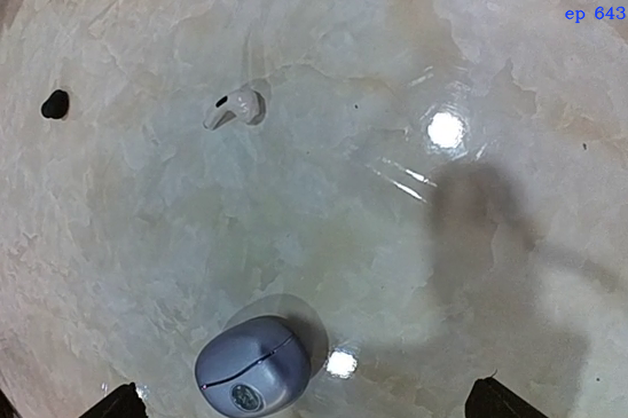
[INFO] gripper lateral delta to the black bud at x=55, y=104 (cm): left 18
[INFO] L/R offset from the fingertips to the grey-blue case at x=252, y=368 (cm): left 2
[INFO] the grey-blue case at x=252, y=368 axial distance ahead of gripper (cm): 6
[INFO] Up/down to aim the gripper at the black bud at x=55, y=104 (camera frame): up
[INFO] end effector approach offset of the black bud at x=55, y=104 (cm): 19
